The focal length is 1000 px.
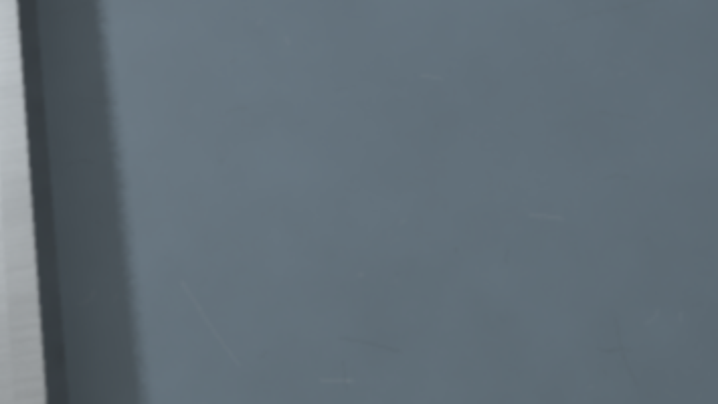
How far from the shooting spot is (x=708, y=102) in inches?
11.78

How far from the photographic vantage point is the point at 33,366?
0.24 meters

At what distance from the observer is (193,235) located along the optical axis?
280 mm

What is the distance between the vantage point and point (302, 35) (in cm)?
30.7

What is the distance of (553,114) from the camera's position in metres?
0.30

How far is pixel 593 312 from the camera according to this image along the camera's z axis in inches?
10.73
